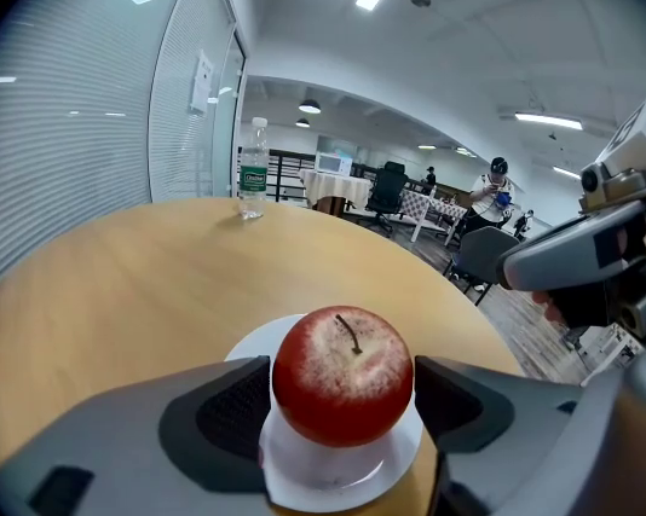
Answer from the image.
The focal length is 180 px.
* **distance between the surface at (488, 296) and the apple at pixel (345, 375):** 255 centimeters
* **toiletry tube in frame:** no
